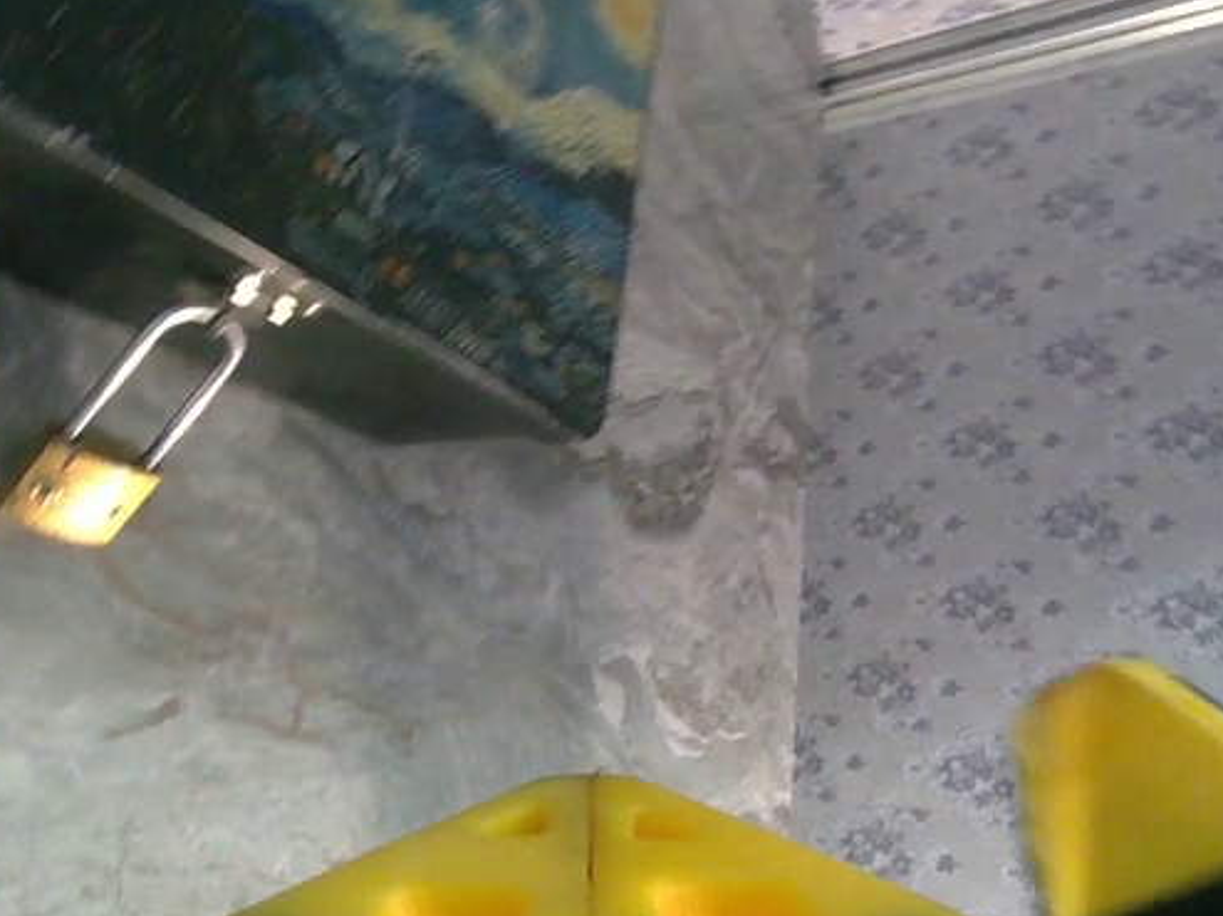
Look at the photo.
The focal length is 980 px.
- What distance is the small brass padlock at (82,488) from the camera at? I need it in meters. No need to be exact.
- approximately 0.23 meters
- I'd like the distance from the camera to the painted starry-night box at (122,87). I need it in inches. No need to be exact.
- approximately 7 inches
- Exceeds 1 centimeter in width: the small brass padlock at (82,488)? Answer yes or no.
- yes
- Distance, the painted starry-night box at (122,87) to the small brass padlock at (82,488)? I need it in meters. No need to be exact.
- approximately 0.10 meters
